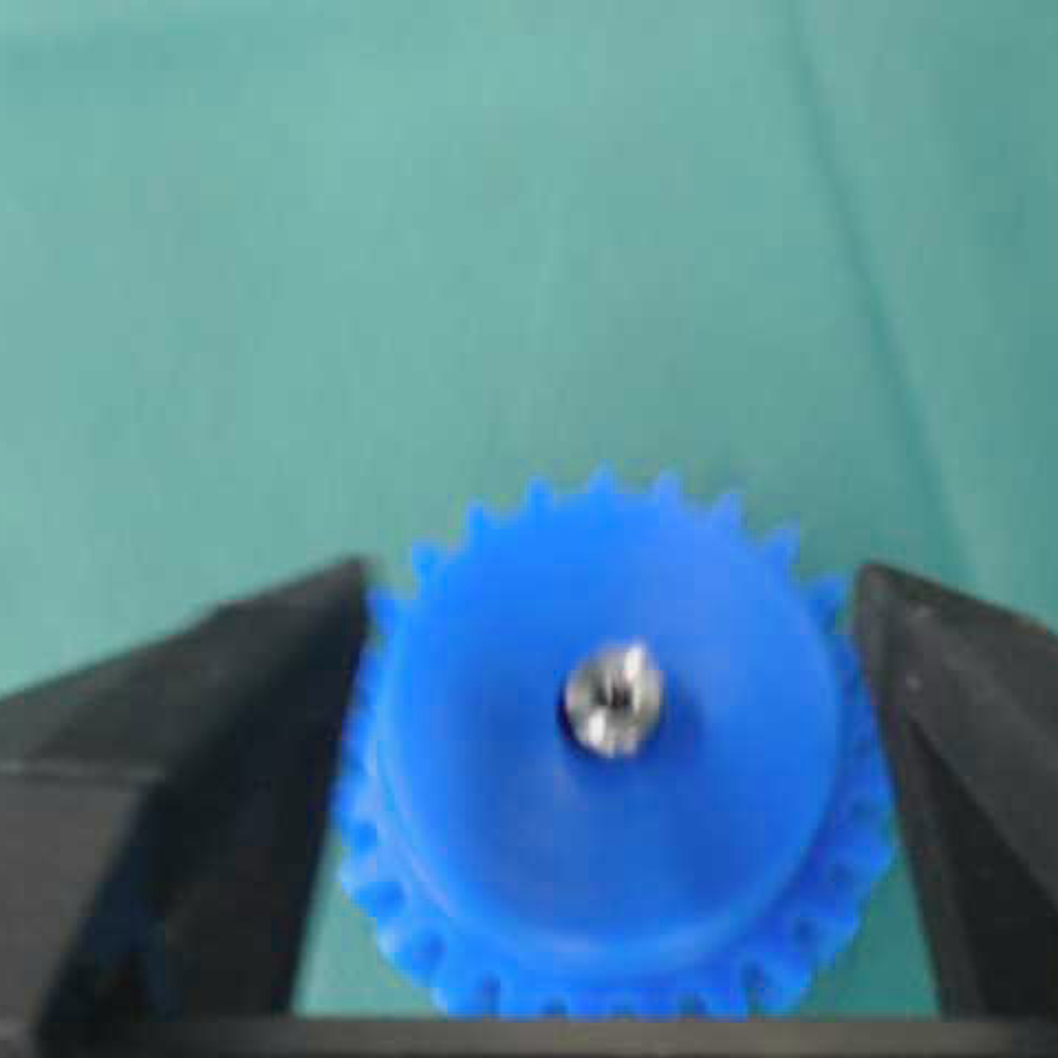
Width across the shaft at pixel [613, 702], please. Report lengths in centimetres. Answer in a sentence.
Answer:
To grasp the shaft at pixel [613, 702], the gripper must open about 1.2 centimetres.
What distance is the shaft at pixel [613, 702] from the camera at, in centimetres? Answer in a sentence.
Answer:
The camera is separated from the shaft at pixel [613, 702] by 17.7 centimetres.
